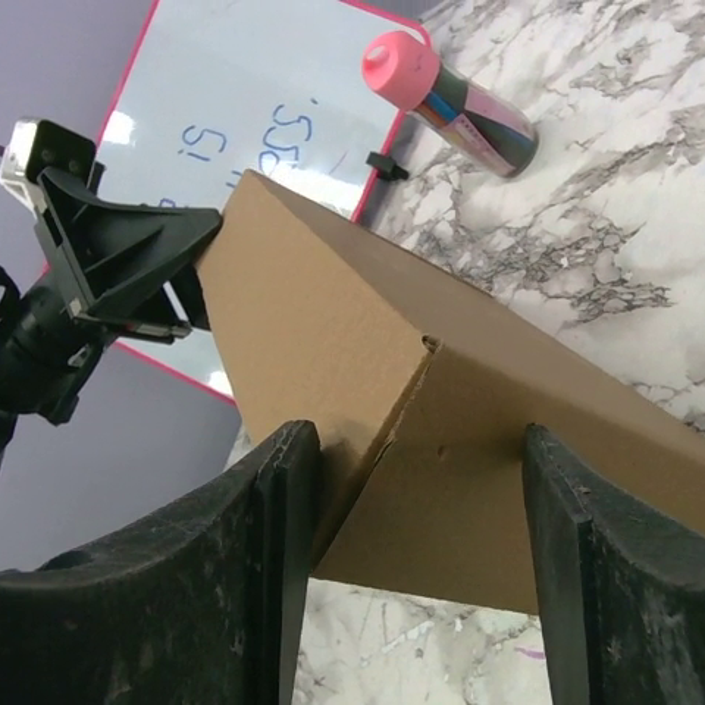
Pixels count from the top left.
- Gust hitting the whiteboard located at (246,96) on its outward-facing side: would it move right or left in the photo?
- Right
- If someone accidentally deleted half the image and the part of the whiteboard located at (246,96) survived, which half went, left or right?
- Right
